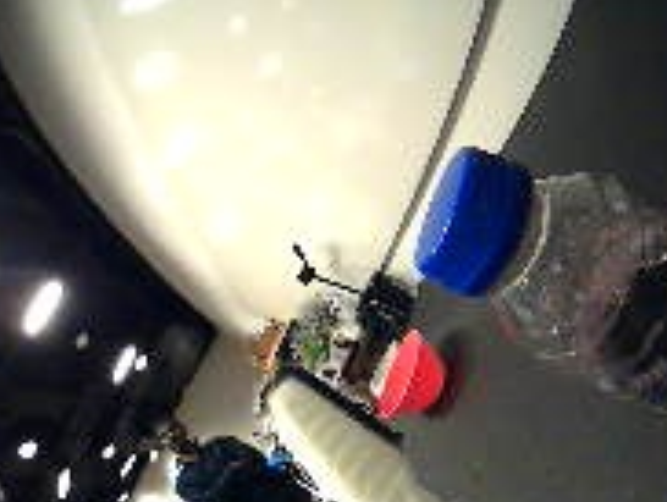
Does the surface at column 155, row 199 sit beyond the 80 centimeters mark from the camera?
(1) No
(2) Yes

2

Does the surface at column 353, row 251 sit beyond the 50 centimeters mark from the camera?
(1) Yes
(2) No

1

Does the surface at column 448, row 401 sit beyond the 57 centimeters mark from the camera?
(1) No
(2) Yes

1

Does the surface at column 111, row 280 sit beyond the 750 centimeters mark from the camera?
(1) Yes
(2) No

2

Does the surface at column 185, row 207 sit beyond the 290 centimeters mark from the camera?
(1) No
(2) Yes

1

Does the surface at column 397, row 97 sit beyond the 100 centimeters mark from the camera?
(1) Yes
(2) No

2

